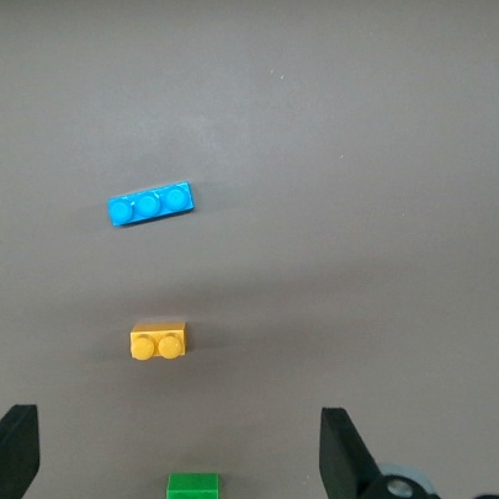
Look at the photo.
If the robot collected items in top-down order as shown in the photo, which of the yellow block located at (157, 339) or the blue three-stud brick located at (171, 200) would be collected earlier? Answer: the blue three-stud brick
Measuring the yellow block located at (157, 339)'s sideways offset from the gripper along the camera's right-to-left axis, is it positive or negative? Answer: positive
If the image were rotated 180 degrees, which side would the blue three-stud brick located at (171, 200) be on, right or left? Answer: right
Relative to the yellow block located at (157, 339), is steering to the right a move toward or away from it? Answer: away from
